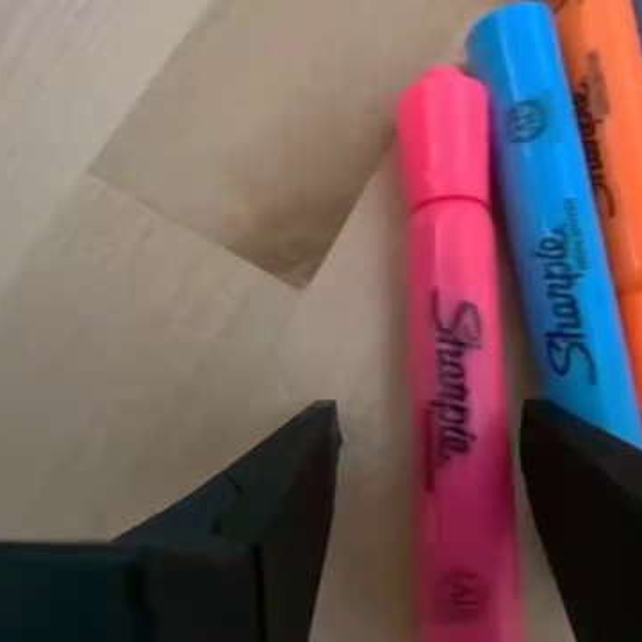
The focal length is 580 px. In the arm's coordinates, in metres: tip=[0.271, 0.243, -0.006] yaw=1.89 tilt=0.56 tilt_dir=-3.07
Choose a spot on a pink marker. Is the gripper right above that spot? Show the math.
Pink marker: at (457, 373)
Going straight down, the gripper lands at: (423, 421)
Gap right in the picture ≈ 0.003 m
Gap up in the picture ≈ 0.007 m
Picture right, in the arm's axes = (cos(yaw), sin(yaw)) = (cos(1.89), sin(1.89)) = (-0.314, 0.949)
Picture up, in the arm's axes = (-sin(yaw), cos(yaw)) = (-0.949, -0.314)
Move = gap right × picture right + gap up × picture up = 0.003 × (-0.314, 0.949) + 0.007 × (-0.949, -0.314) = (-0.008, 0.001) m
New position = tip + move = (0.271, 0.243) + (-0.008, 0.001) = (0.263, 0.244) m
Distance to move = √((-0.008)² + 0.001²) = 0.008 m
Lined up (within 0.02 m)? 0.008 < 0.02, so yes
